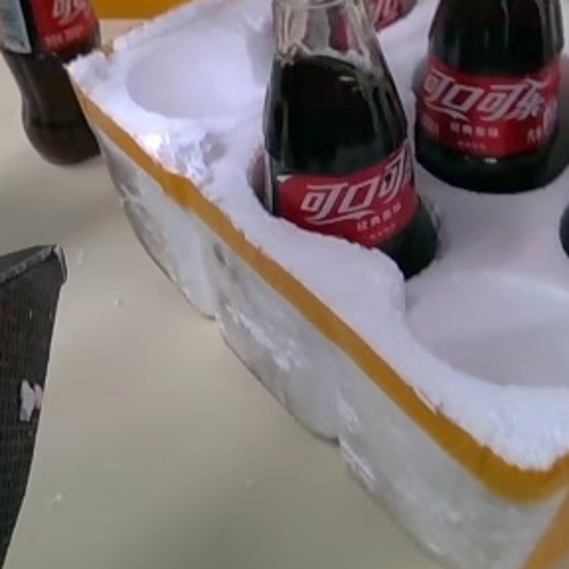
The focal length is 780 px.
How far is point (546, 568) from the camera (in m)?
0.245
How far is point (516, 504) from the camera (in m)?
0.191
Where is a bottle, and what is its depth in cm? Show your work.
Location: (338, 147)
Endpoints: (265, 121), (393, 88)
Size in the image = sqrt((393 - 265)**2 + (121 - 88)**2) = 132 px
Real size ~ 4.1 cm
Distance = focal length * real size / size in the image = 780 * 4.1 / 132 = 24.2 cm
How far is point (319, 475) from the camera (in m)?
0.280
